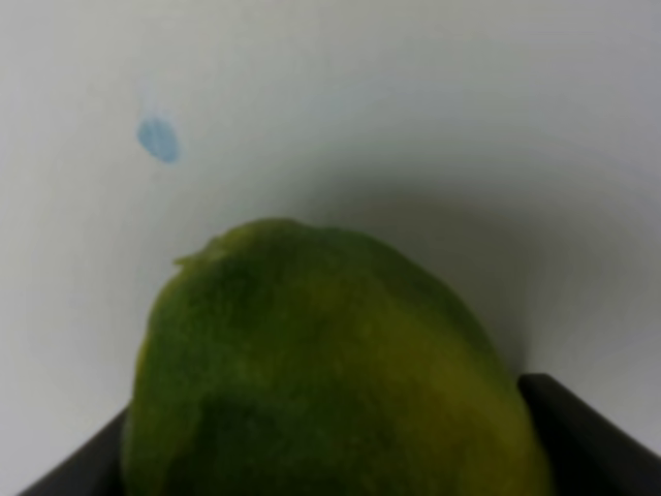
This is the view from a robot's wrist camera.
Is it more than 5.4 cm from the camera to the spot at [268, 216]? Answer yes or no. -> Yes.
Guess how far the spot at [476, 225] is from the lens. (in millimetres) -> Approx. 112 mm.
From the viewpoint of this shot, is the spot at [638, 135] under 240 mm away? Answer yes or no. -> Yes.
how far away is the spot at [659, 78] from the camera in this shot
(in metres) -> Approx. 0.10 m.
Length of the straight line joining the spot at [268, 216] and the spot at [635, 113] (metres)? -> Approx. 0.06 m.
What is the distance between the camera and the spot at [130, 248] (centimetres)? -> Approx. 12 cm.
